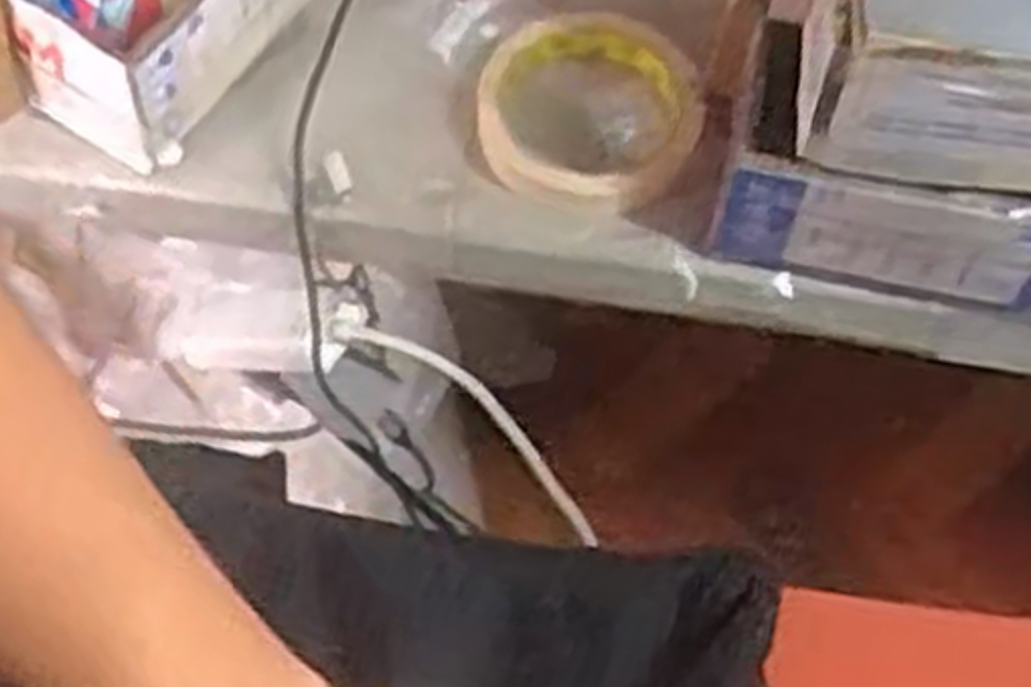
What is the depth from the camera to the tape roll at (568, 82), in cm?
66.9
